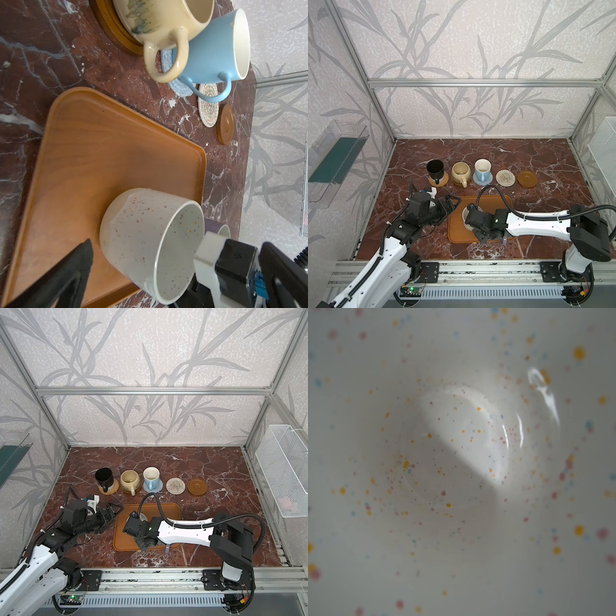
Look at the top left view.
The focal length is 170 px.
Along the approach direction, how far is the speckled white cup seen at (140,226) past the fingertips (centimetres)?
5.2
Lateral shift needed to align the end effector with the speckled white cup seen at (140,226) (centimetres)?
3.0 left
